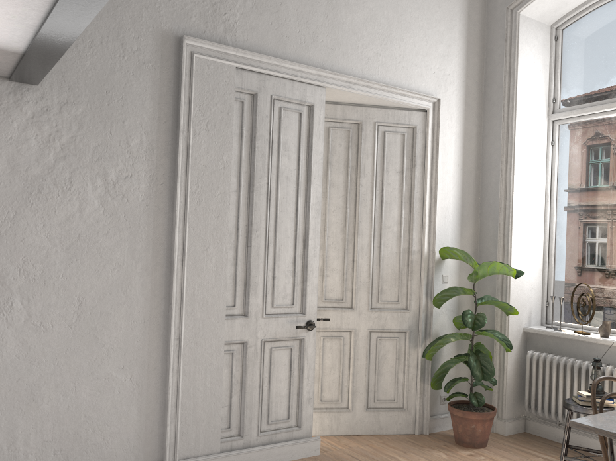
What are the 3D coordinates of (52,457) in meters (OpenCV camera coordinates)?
(-1.50, 1.33, 3.42)

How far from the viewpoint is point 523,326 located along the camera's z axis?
529 centimetres

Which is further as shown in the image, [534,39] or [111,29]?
[534,39]

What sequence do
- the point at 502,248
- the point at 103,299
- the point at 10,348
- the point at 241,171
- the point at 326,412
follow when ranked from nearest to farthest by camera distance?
1. the point at 10,348
2. the point at 103,299
3. the point at 241,171
4. the point at 326,412
5. the point at 502,248

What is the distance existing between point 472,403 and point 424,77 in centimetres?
275

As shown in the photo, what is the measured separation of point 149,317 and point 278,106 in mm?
1779

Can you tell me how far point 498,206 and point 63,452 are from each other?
400 cm

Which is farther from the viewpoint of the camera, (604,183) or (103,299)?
(604,183)

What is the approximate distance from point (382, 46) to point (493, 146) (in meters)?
1.44

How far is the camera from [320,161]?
453 cm

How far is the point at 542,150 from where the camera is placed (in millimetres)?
5449

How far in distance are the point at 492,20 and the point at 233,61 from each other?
109 inches

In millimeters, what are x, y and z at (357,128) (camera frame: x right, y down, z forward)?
(419, -870, 5049)

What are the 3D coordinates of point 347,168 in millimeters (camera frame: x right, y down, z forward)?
(339, -528, 5023)

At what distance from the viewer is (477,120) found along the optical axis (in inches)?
216

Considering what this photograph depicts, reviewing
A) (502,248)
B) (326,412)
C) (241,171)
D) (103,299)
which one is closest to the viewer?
(103,299)

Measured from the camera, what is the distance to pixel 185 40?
12.7ft

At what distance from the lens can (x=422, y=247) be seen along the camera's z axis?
5114mm

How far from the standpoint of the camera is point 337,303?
4982 mm

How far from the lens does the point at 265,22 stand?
4.24 meters

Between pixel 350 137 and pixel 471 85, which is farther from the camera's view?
pixel 471 85

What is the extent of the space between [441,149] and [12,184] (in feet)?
11.4

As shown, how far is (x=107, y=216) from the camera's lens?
3605mm
